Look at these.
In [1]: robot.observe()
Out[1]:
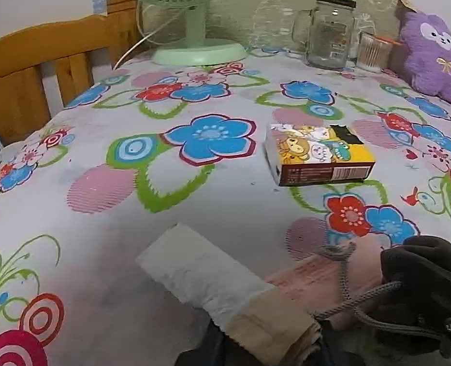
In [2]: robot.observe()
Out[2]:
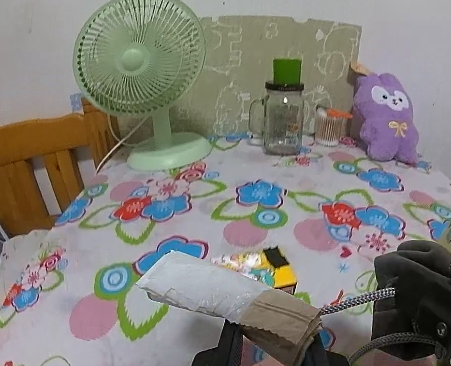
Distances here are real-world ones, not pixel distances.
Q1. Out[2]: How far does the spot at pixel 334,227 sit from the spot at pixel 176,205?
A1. Estimated: 8.8 inches.

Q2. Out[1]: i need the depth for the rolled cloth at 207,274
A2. Looks like 4.5 inches.

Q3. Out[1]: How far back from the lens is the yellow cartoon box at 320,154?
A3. 7.9 inches from the camera.

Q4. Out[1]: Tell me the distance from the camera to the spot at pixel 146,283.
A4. It's about 5.7 inches away.

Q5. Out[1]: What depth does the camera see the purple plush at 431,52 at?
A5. Around 17.4 inches.

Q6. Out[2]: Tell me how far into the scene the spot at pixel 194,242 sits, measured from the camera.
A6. Maybe 13.7 inches.

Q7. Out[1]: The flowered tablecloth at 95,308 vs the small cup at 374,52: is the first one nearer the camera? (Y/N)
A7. Y.

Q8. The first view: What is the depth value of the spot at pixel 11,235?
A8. 6.9 inches from the camera.

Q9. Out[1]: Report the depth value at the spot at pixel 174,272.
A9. Close to 4.7 inches.

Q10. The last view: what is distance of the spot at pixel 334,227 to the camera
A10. About 14.0 inches from the camera.

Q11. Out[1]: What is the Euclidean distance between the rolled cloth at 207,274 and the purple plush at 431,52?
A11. 23.7 inches or so.

